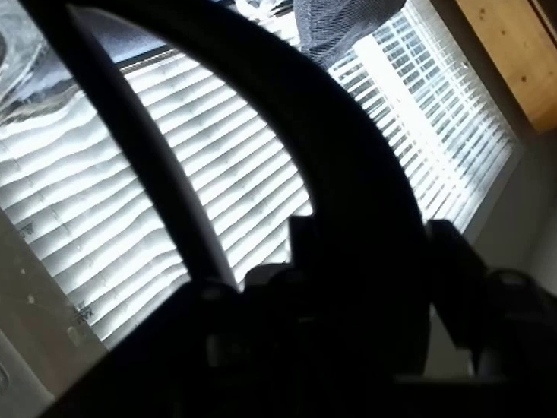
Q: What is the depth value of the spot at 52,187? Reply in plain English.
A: From the lens, the spot at 52,187 is about 4.1 feet away.
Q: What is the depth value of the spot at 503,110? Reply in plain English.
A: From the lens, the spot at 503,110 is about 9.4 feet away.
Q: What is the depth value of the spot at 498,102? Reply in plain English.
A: From the lens, the spot at 498,102 is about 9.4 feet away.
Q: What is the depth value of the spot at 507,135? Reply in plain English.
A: From the lens, the spot at 507,135 is about 9.2 feet away.
